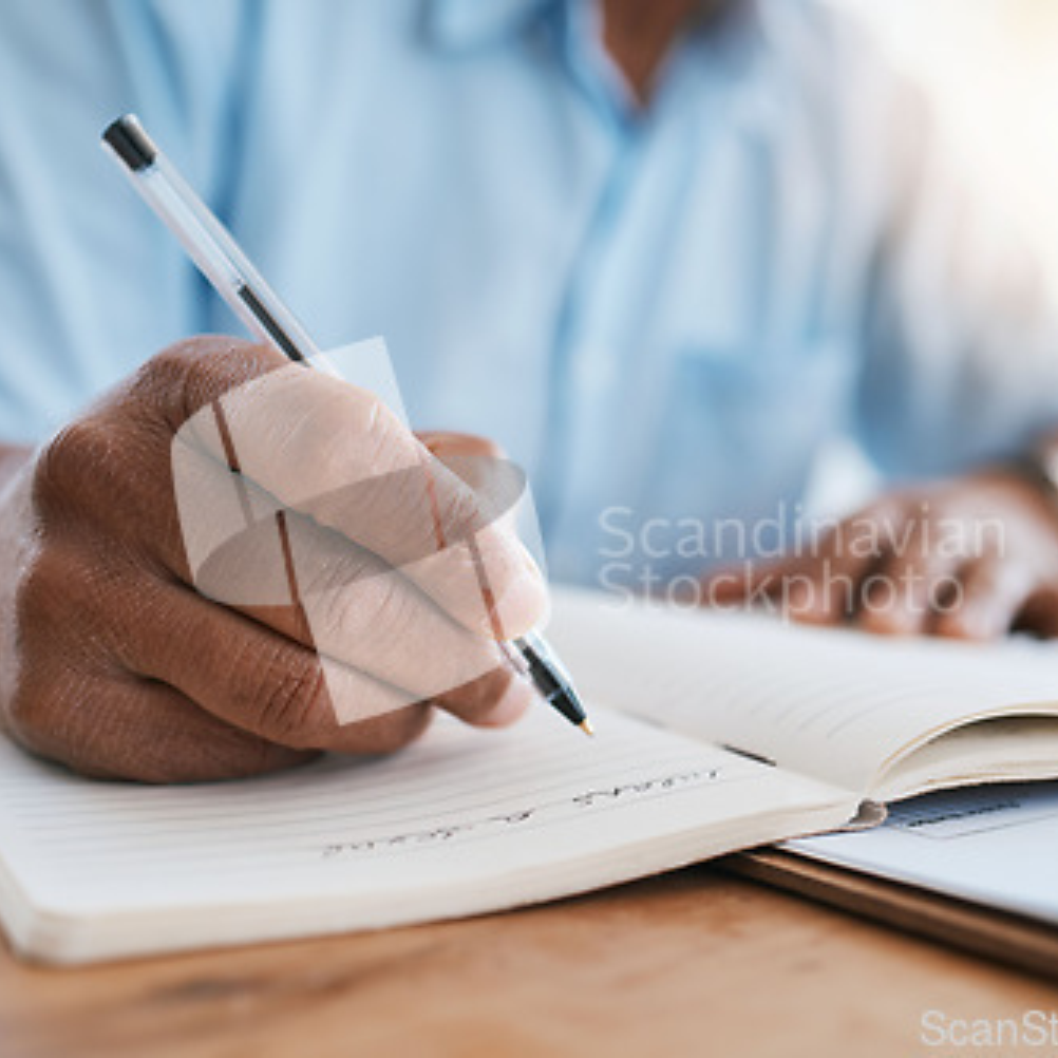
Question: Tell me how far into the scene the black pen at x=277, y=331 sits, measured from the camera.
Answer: About 0.253 m.

